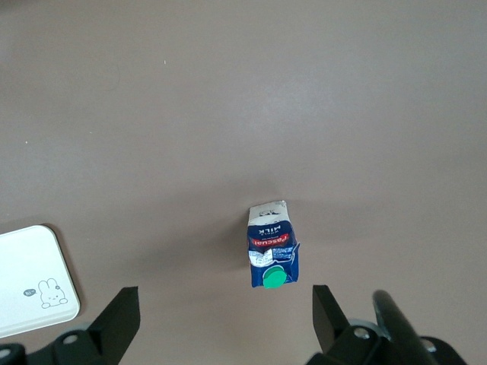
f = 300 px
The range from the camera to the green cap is 412 mm.
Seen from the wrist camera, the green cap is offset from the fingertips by 55 mm right.
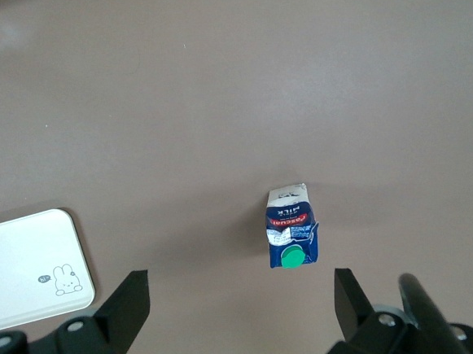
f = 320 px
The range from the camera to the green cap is 437 mm.
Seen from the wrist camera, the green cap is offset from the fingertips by 58 mm right.
